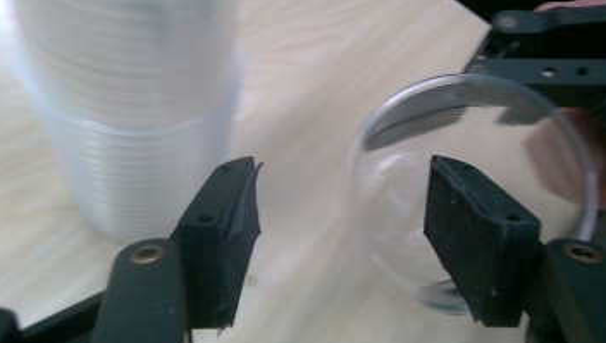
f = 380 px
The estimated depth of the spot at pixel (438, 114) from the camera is 14 cm.
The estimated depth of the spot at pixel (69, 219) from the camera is 18 cm.
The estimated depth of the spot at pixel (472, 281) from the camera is 8 cm.
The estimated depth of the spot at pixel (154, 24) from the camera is 9 cm.
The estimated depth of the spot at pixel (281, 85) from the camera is 27 cm.
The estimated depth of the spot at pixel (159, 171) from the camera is 14 cm.
